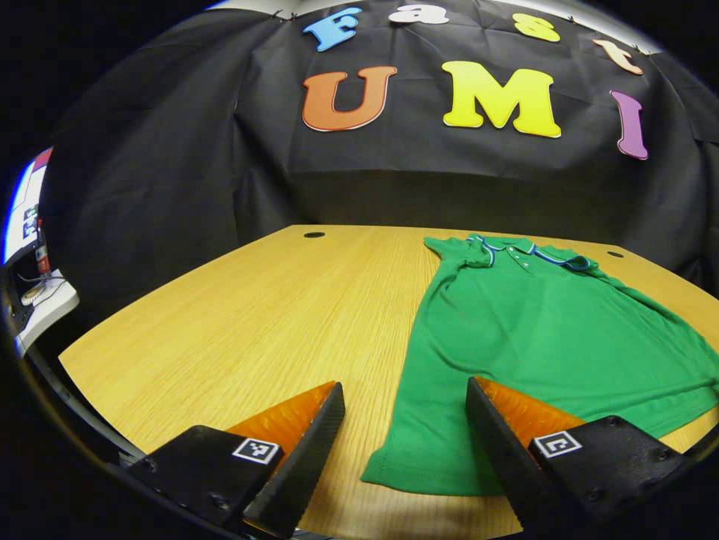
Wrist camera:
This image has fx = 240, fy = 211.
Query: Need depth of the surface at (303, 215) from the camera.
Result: roughly 72.8 centimeters
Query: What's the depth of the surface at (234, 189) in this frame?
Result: roughly 70.5 centimeters
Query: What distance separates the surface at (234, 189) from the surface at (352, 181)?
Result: roughly 42.0 centimeters
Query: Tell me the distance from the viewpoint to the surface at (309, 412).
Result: roughly 10.4 centimeters
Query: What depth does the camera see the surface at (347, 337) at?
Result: roughly 22.8 centimeters
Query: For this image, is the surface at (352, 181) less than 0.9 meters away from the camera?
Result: yep
